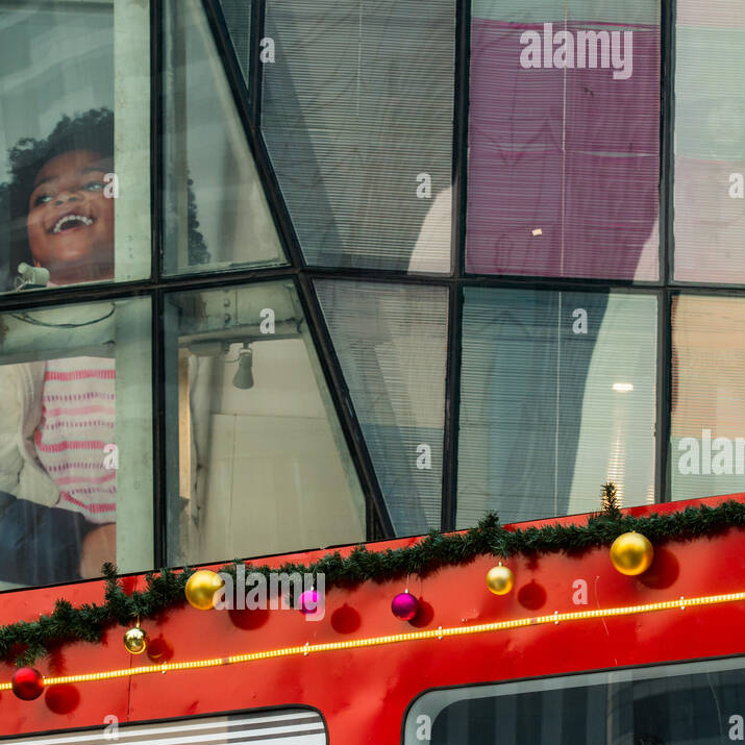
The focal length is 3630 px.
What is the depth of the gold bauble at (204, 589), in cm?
1796.9
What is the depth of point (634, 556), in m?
16.125
